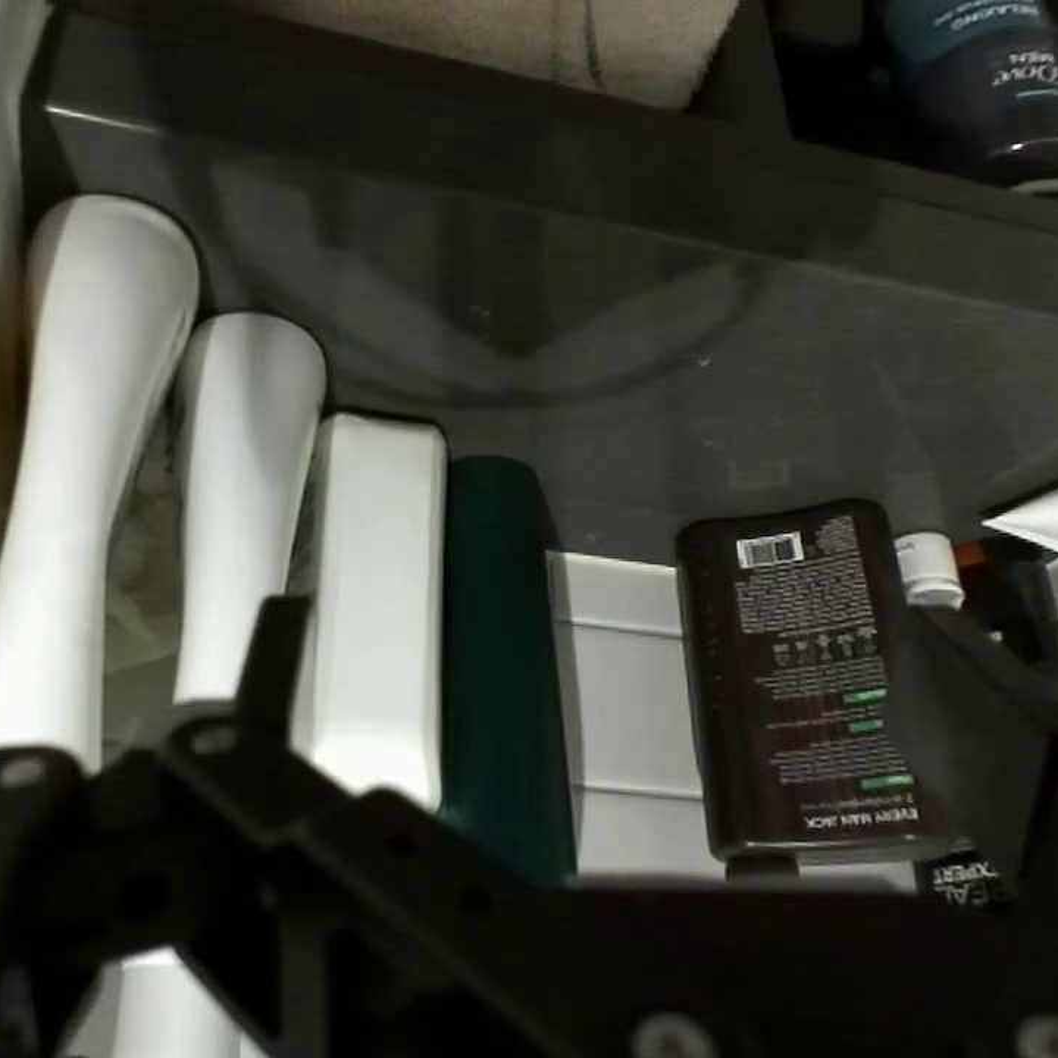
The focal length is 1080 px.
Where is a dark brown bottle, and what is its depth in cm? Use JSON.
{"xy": [798, 692], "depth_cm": 41.2}
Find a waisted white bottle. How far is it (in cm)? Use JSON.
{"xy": [252, 472], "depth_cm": 32.0}
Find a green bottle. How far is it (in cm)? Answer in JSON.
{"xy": [503, 648], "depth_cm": 37.5}
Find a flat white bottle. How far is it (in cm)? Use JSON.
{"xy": [378, 588], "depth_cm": 35.9}
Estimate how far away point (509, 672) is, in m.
0.37
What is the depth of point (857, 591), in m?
0.42
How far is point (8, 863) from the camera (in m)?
0.09
